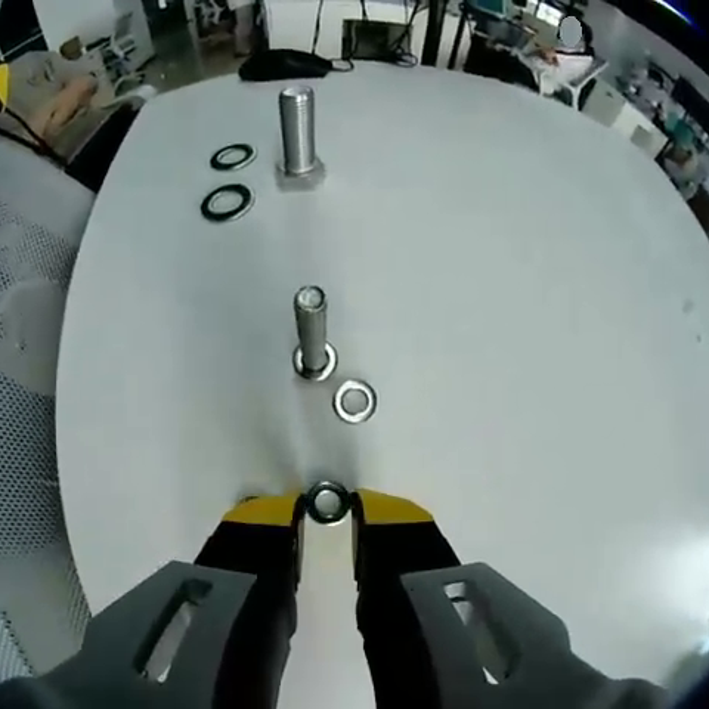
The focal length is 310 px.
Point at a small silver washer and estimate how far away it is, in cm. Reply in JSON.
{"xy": [353, 417], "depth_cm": 13.3}
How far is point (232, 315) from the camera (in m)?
0.15
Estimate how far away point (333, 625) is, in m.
0.10
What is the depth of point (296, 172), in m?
0.17
